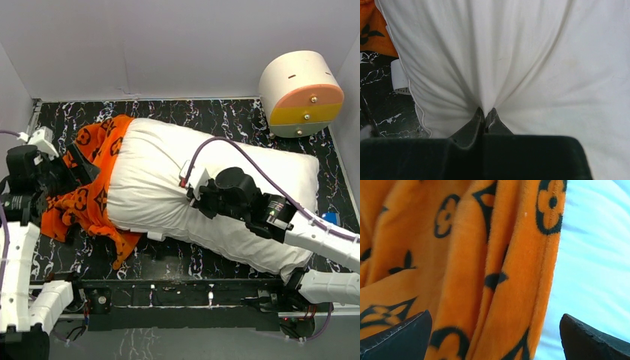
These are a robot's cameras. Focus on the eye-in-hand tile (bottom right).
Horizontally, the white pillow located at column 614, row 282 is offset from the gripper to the right.
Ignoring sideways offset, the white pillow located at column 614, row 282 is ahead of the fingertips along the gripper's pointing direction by 56 mm.
